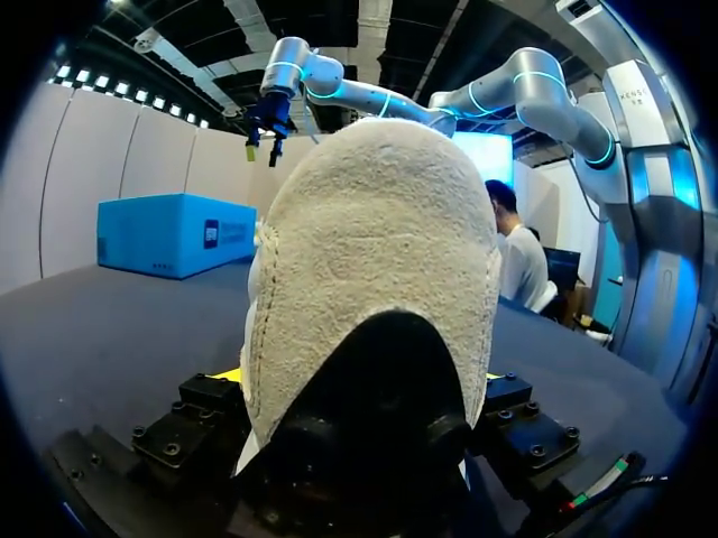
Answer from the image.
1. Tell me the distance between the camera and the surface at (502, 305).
40.2 cm
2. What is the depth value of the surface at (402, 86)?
342.5 cm
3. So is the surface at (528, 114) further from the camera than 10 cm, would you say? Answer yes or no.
yes
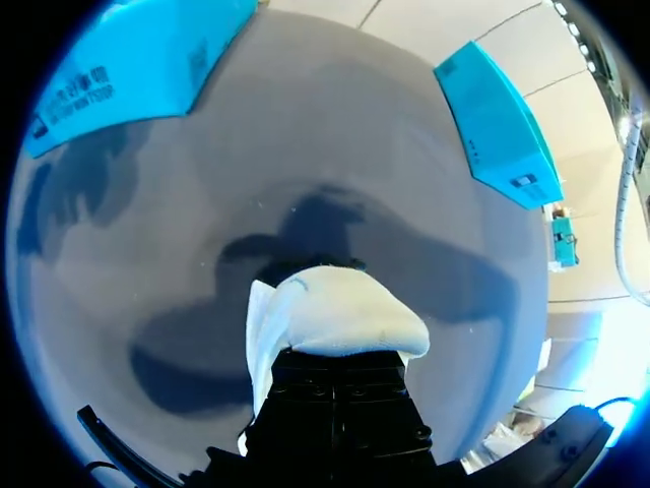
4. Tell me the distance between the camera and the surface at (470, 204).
28.5 cm
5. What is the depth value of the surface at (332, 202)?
18.8 cm
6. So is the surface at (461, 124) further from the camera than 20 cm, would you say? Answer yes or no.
yes
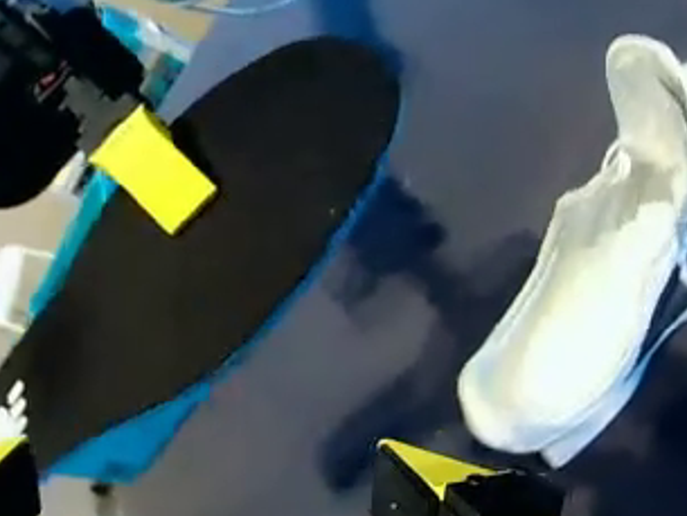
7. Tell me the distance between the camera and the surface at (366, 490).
36.8 cm
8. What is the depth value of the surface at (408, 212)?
44.0 cm
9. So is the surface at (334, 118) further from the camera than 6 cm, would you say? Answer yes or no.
yes
